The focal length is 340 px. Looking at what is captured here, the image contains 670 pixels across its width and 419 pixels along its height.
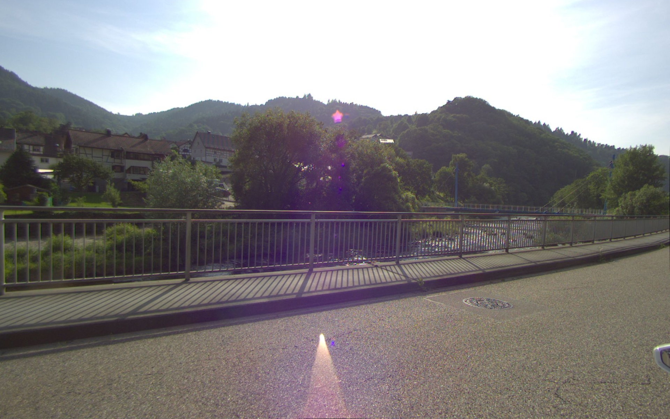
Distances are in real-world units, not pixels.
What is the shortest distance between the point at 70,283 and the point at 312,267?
2649 centimetres

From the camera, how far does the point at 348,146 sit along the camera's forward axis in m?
56.9

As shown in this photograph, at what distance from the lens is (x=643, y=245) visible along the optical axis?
15192 millimetres

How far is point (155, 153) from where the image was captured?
67.9 metres

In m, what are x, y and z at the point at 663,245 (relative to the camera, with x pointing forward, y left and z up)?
(15.70, -14.89, -1.47)

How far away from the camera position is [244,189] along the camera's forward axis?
164 ft

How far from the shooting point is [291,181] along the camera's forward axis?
5101cm

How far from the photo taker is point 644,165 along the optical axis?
71647 millimetres

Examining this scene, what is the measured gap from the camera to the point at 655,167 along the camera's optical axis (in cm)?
7011

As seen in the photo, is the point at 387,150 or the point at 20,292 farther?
the point at 387,150

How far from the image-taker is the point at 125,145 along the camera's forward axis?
6433cm

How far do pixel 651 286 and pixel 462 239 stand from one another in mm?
4103

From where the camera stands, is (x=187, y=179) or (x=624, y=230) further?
(x=187, y=179)

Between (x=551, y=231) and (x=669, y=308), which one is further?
(x=551, y=231)

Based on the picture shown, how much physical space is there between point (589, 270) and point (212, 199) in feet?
96.8

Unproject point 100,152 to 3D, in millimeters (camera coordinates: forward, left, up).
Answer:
(61540, 42477, 10189)

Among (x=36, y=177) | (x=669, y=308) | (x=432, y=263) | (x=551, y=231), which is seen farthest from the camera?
(x=36, y=177)

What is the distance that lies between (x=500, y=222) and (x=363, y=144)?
48.3 m

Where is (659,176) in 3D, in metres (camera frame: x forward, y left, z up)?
(70.30, -65.94, 6.88)

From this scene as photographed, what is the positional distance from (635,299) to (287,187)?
44.9 m

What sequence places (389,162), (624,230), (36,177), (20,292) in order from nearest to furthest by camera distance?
(624,230) < (20,292) < (36,177) < (389,162)

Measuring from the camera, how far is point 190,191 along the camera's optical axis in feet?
105

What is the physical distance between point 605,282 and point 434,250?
12.2 feet
